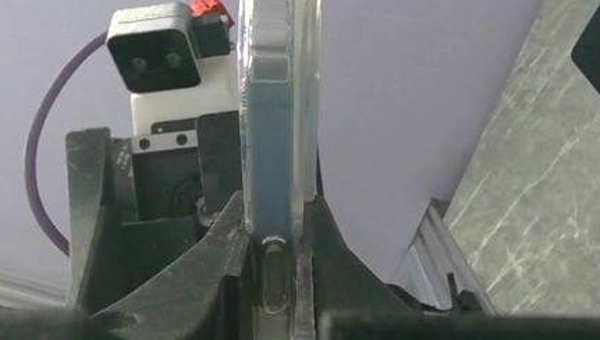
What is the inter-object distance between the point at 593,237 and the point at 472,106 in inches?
12.70

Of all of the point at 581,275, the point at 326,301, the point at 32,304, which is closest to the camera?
the point at 326,301

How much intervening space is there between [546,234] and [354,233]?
32.8 cm

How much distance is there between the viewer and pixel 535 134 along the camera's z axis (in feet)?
2.07

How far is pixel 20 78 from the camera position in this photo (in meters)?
0.75

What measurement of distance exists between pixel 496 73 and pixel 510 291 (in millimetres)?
304

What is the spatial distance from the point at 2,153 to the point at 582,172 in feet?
2.25

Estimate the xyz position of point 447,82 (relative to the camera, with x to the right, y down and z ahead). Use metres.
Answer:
(0.190, -0.113, 0.771)

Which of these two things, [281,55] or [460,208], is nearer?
[281,55]

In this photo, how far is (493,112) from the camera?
30.92 inches

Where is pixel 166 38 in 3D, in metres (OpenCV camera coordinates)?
(-0.066, -0.065, 0.295)

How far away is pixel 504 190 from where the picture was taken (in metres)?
0.66

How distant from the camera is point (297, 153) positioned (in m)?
0.11

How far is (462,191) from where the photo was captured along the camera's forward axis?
2.491ft

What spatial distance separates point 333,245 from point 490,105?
725 millimetres

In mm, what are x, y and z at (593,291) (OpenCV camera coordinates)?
(230, 95, 474)

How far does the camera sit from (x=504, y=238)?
2.067 feet

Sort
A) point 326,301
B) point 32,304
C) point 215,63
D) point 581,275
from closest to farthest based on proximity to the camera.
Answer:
point 326,301 < point 215,63 < point 581,275 < point 32,304

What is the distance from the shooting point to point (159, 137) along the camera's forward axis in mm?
319

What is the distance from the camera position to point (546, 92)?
63.0cm

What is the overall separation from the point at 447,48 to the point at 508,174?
0.621 feet

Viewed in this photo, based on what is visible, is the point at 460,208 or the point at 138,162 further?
the point at 460,208

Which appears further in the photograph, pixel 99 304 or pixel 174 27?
pixel 174 27
